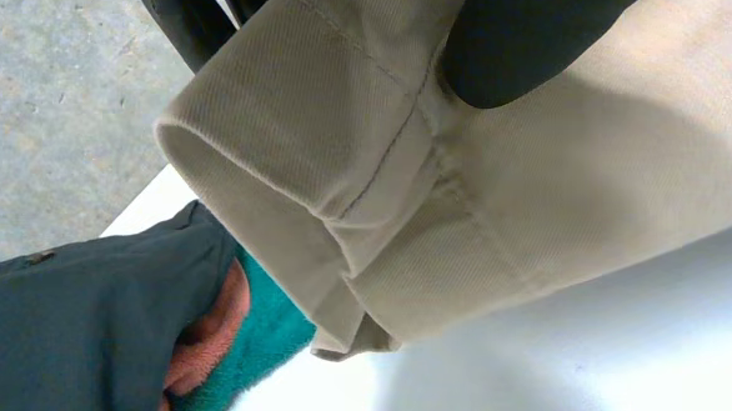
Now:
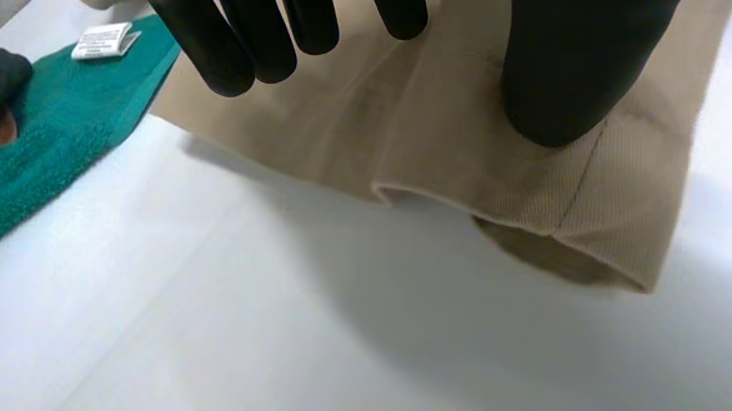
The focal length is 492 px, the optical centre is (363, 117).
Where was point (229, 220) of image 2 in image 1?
[486, 389]
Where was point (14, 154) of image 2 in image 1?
[274, 308]
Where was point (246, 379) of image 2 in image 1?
out of view
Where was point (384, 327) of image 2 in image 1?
out of view
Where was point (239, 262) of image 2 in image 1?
out of view
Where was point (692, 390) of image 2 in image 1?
out of view
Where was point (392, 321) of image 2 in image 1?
out of view
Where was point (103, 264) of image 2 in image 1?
out of view
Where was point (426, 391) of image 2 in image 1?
out of view
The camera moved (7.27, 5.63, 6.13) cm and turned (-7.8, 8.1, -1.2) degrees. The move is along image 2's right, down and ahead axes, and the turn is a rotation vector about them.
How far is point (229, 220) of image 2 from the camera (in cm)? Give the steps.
Match in image 1: (486, 389)
Lens distortion: small
With the camera's turn undone = (486, 389) rotated by (7.8, -8.1, 1.2) degrees = (404, 304)
Parallax in x = 404 − 229 = 175 px
Pixels from centre = 404 − 363 = 41 px
Depth = (focal length × move right − pixels from centre × move ahead) / parallax = (492 × 7.27 − 41 × 6.13) / 175 = (3576.84 − 251.33) / 175 = 3325.51 / 175 = 19.0 cm
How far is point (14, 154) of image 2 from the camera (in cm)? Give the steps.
Match in image 1: (274, 308)
Lens distortion: small
With the camera's turn undone = (274, 308) rotated by (7.8, -8.1, 1.2) degrees = (202, 237)
Parallax in x = 202 − 14 = 188 px
Pixels from centre = 202 − 363 = -161 px
Depth = (focal length × move right − pixels from centre × move ahead) / parallax = (492 × 7.27 − (-161) × 6.13) / 188 = (3576.84 − (-986.93)) / 188 = 4563.77 / 188 = 24.3 cm
